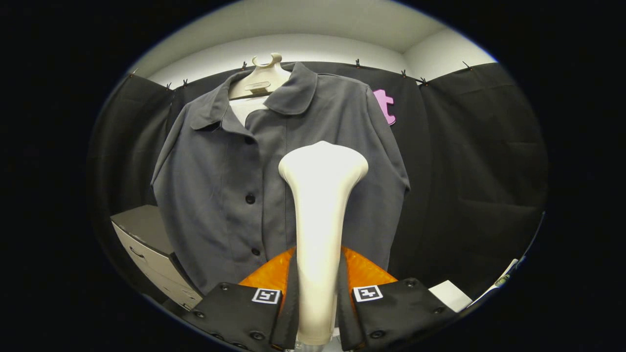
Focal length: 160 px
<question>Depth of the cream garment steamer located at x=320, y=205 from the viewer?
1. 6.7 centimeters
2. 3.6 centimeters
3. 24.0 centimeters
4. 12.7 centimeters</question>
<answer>4</answer>
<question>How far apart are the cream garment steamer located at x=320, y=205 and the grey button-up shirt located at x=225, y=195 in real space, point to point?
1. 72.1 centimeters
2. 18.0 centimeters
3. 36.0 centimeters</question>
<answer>2</answer>
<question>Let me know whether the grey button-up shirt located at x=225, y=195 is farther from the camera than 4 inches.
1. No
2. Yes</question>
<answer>2</answer>
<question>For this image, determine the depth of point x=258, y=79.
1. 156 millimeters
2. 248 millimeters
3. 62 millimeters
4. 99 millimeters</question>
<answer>2</answer>
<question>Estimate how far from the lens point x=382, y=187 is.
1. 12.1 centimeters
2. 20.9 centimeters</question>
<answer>2</answer>
